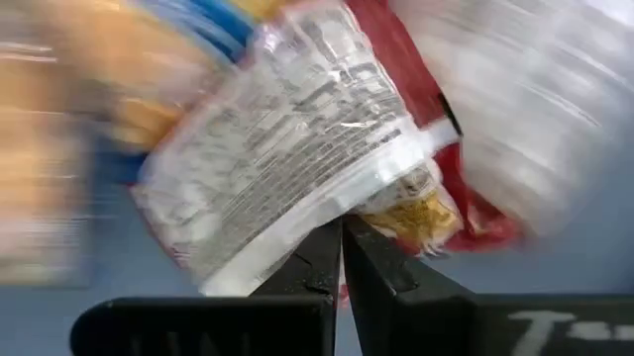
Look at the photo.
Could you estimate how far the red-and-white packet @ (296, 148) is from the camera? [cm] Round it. About 10 cm.
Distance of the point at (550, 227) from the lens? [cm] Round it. About 15 cm.
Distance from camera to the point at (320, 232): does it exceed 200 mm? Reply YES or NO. NO.
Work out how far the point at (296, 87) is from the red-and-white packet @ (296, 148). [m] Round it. About 0.02 m.
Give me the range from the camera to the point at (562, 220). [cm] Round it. About 15 cm.
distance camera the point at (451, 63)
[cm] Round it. About 12 cm.
